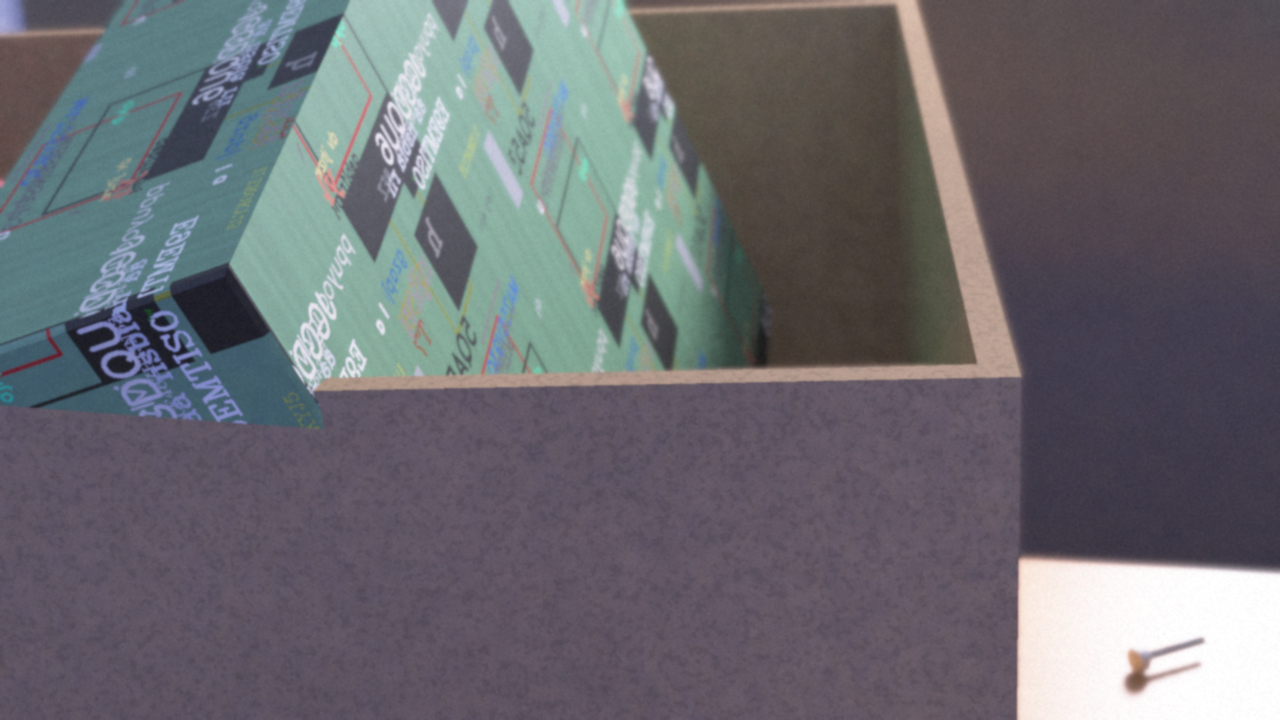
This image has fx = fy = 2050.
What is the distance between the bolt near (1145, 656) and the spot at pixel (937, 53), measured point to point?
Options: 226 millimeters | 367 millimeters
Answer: 367 millimeters
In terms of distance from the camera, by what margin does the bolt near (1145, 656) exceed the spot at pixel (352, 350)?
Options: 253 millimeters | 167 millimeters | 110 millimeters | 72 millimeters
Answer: 253 millimeters
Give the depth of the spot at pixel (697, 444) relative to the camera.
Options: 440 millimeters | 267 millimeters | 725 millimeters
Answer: 267 millimeters
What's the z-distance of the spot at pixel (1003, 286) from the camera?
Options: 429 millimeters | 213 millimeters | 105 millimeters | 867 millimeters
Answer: 867 millimeters
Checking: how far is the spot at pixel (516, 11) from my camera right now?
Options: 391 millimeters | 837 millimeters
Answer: 391 millimeters
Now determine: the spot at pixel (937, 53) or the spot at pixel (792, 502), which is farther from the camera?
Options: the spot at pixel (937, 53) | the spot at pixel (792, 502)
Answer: the spot at pixel (937, 53)
